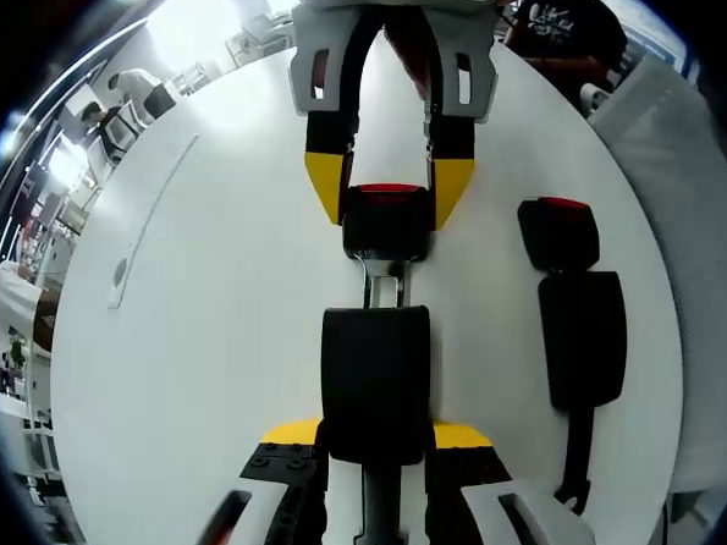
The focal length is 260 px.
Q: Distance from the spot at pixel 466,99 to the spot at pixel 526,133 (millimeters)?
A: 147 mm.
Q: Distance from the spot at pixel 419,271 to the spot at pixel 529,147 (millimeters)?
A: 167 mm.
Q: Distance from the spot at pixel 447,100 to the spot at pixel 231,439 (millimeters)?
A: 226 mm.
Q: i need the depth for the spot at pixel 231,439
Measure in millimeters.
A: 123 mm.
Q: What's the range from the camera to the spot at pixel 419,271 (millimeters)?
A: 148 mm.
